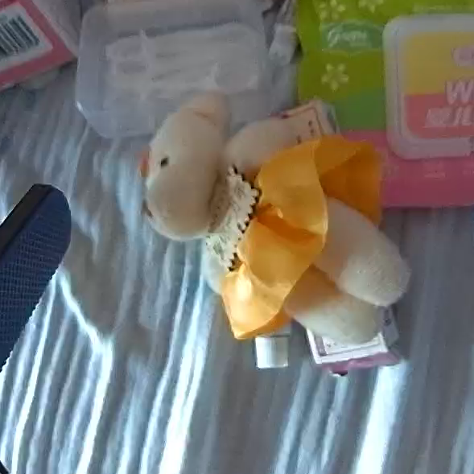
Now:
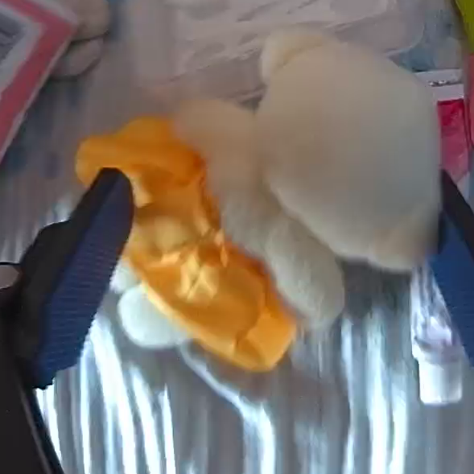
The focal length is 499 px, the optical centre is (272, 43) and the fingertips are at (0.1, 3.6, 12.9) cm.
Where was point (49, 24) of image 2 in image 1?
[56, 46]
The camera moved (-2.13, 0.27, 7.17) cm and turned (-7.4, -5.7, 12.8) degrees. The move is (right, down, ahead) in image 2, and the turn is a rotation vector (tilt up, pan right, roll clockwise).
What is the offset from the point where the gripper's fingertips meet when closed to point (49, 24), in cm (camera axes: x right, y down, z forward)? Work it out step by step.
In image 1: (56, 46)
Lens distortion: too large to triangulate
Estimated depth ≈ 14.1 cm
Right of the camera ≈ -6.8 cm
Down from the camera ≈ -0.6 cm
Offset = (right, down, depth) − fingertips = (-6.8, -0.6, 14.1) − (0.1, 3.6, 12.9) = (-6.9, -4.2, 1.2) cm
Between the fingers? no
